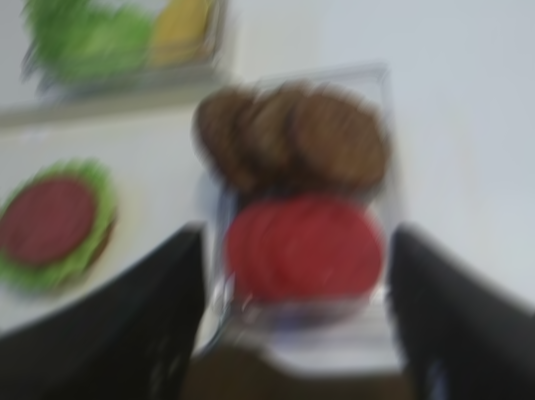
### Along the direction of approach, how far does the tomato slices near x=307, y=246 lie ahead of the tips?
17.0 cm

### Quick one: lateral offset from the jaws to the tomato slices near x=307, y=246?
right by 0.7 cm

